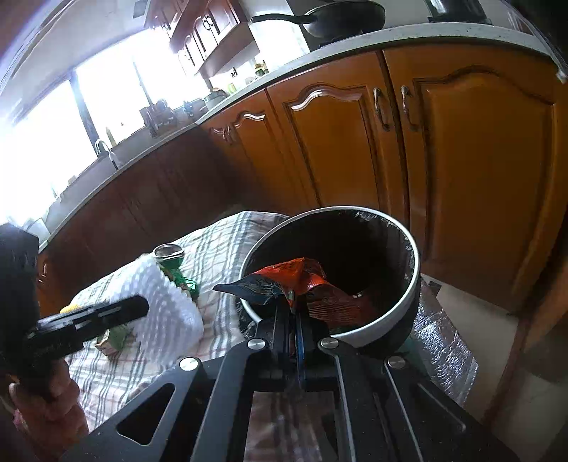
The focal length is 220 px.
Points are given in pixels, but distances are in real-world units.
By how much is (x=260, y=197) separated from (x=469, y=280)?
3.788 ft

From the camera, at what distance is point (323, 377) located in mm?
67

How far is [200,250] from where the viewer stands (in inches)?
15.42

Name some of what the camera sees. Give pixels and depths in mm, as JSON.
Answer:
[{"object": "bin", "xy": [376, 331], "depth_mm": 161}, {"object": "red-orange snack wrapper", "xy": [302, 277], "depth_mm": 111}]

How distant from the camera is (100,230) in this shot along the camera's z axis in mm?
1115

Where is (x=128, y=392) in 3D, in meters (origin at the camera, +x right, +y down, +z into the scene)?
(-0.214, 0.199, 0.180)

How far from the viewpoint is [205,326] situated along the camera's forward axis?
25.1 cm

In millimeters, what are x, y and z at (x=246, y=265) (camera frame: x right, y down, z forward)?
(-51, 27, 262)

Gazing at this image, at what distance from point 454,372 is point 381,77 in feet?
2.09

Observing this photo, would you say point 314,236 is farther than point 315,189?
No

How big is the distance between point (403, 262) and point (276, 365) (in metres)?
0.22

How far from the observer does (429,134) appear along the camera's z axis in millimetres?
376

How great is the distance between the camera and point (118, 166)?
4.362ft

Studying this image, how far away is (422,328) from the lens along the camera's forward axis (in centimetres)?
38.3

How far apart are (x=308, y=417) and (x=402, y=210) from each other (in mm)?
589

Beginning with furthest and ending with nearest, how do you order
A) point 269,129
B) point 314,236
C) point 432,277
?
1. point 269,129
2. point 432,277
3. point 314,236

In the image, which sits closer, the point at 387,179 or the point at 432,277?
the point at 387,179

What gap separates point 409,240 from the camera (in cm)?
21.5
